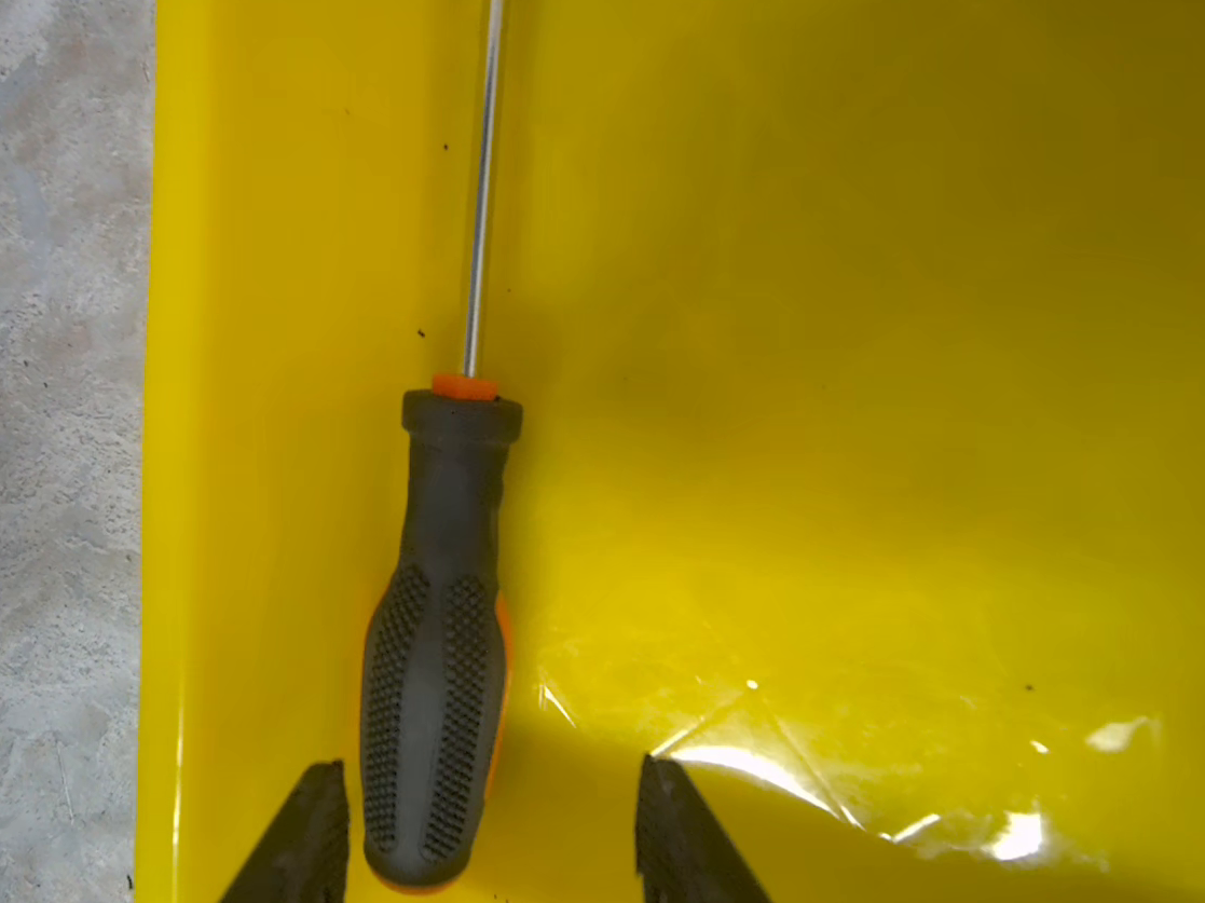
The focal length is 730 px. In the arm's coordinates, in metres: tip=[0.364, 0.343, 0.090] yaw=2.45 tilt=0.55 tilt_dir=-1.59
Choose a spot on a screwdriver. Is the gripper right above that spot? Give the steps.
Screwdriver: pixel (438, 620)
Going straight down, the gripper lands at: (619, 602)
Gap right in the picture ≈ -0.026 m
Gap up in the picture ≈ 0.005 m, after correcting for the viewing angle (in raw pixels, the point is below the landing spot)
Picture right, in the arm's axes = (cos(yaw), sin(yaw)) = (cos(2.45), sin(2.45)) = (-0.770, 0.638)
Picture up, in the arm's axes = (-sin(yaw), cos(yaw)) = (-0.638, -0.770)
Move = gap right * picture right + gap up * picture up = -0.026 * (-0.770, 0.638) + 0.005 * (-0.638, -0.770) = (0.017, -0.020) m
New position = tip + move = (0.364, 0.343) + (0.017, -0.020) = (0.381, 0.323) m
Length of the move = sqrt(0.017^2 + (-0.020)^2) = 0.026 m
Lined up (within 0.02 m)? 0.026 >= 0.02, so no
